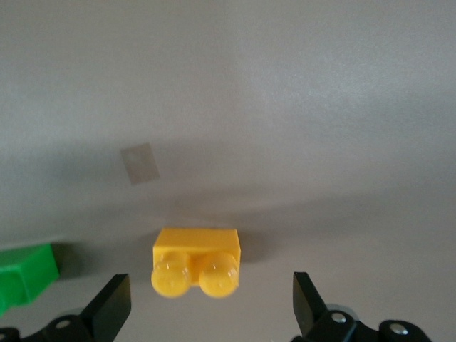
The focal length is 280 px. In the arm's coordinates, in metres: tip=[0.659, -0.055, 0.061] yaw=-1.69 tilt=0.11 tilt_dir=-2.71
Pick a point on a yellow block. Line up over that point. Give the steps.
Yellow block: pixel (195, 260)
Spot straight below the gripper: (213, 249)
Offset right in the image ≈ -0.013 m
Offset up in the image ≈ -0.008 m
Image right, in the arm's axes = (cos(yaw), sin(yaw)) = (cos(-1.69), sin(-1.69)) = (-0.119, -0.993)
Image up, in the arm's axes = (-sin(yaw), cos(yaw)) = (0.993, -0.119)
Move = offset right × image right + offset up × image up = -0.013 × (-0.119, -0.993) + (-0.008) × (0.993, -0.119) = (-0.006, 0.014) m
New position = tip + move = (0.659, -0.055) + (-0.006, 0.014) = (0.653, -0.041) m
Distance to move = √((-0.006)² + 0.014²) = 0.015 m
Lined up before the move (within 0.02 m)? 0.015 < 0.02, so yes
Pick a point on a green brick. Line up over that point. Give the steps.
Green brick: pixel (26, 274)
Spot straight below the gripper: (213, 249)
Offset right in the image ≈ -0.134 m
Offset up in the image ≈ -0.013 m
Image right, in the arm's axes = (cos(yaw), sin(yaw)) = (cos(-1.69), sin(-1.69)) = (-0.119, -0.993)
Image up, in the arm's axes = (-sin(yaw), cos(yaw)) = (0.993, -0.119)
Move = offset right × image right + offset up × image up = -0.134 × (-0.119, -0.993) + (-0.013) × (0.993, -0.119) = (0.003, 0.135) m
New position = tip + move = (0.659, -0.055) + (0.003, 0.135) = (0.662, 0.080) m
Distance to move = √(0.003² + 0.135²) = 0.135 m
Lined up before the move (within 0.02 m)? 0.135 ≥ 0.02, so no
